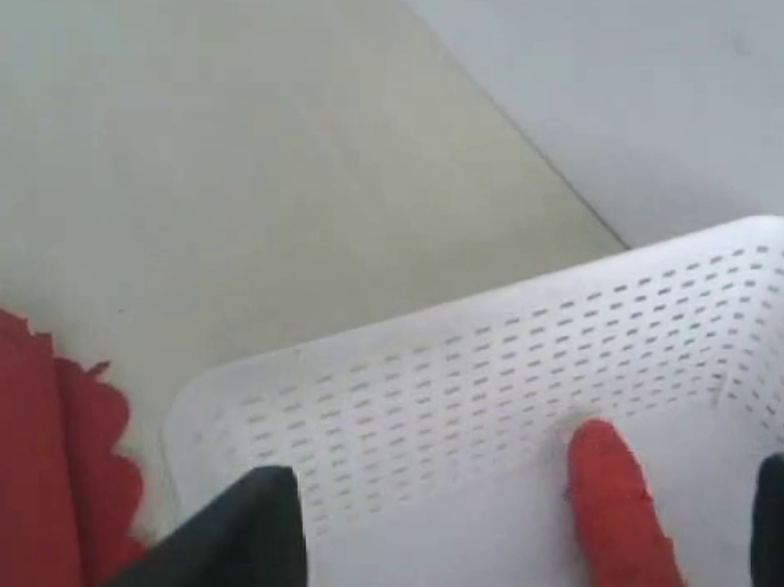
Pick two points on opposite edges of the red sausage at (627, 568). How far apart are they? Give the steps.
True size ≈ 3.0 cm
Opposite edges: (592, 584), (673, 548)
Apparent size = √((673 - 592)² + (584 - 548)²) = 89 px
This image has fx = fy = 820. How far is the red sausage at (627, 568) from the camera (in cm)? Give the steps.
Distance = focal length × true size / apparent size = 820 × 3.0 / 89 = 27.6 cm
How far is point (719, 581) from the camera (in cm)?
28.3
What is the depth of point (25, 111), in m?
0.468
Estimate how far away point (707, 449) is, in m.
0.320
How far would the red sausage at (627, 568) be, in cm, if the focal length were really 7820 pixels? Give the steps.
Distance = focal length × true size / apparent size = 7820 × 3.0 / 89 = 263.6 cm
